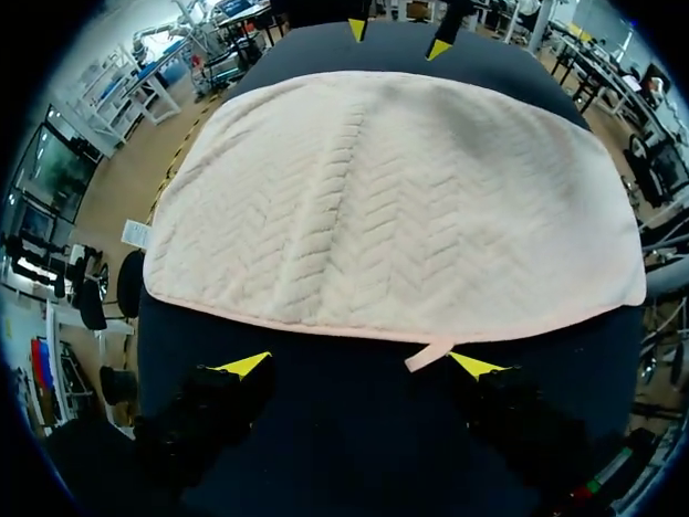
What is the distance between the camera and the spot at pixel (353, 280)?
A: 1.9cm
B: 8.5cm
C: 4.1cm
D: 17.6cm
D
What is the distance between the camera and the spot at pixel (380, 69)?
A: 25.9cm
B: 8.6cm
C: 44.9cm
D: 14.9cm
A
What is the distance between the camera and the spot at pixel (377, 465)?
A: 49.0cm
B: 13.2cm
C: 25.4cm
B
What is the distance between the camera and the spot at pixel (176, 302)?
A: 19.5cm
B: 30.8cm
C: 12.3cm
A
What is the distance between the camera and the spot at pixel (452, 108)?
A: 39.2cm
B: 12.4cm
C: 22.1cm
C
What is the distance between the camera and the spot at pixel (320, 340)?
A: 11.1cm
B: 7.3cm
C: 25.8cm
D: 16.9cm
D
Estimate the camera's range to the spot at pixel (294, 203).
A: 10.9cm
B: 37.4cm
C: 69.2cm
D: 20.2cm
D
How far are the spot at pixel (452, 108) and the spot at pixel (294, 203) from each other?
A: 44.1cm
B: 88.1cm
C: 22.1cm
C
